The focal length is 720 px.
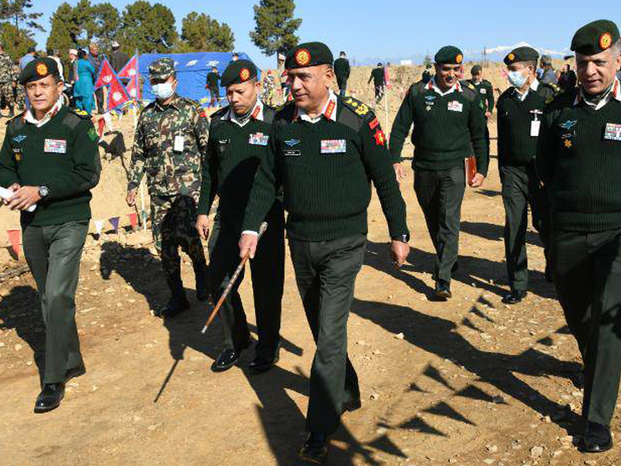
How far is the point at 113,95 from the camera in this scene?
12.1 meters

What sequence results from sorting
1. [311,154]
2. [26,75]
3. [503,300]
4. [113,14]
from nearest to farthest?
[311,154] → [26,75] → [503,300] → [113,14]

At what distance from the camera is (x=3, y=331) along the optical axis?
747 centimetres

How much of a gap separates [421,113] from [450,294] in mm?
1961

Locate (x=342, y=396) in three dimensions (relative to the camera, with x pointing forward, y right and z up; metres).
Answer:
(4.44, 0.20, -1.01)

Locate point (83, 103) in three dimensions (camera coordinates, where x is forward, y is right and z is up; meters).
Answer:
(18.18, -5.71, 3.26)

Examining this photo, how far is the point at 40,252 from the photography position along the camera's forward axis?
5.66m

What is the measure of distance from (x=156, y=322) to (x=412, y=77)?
53491 mm

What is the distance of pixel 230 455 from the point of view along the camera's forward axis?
180 inches

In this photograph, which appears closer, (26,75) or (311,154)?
(311,154)

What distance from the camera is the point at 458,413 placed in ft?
16.0

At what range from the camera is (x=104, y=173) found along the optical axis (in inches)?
510

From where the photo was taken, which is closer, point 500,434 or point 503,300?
point 500,434

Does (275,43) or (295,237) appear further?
(275,43)

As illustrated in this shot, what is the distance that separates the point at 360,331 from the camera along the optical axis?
6.71 m

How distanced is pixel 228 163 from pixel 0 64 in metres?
14.8

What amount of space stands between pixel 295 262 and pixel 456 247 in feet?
11.2

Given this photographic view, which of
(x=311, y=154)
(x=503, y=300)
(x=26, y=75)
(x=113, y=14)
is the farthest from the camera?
(x=113, y=14)

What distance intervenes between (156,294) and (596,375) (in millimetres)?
5458

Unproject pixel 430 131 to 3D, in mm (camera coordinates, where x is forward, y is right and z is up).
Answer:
(7642, 1283, 1078)

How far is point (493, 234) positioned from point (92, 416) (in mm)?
6790

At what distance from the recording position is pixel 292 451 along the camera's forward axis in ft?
14.9

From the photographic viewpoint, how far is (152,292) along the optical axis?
8.50 meters
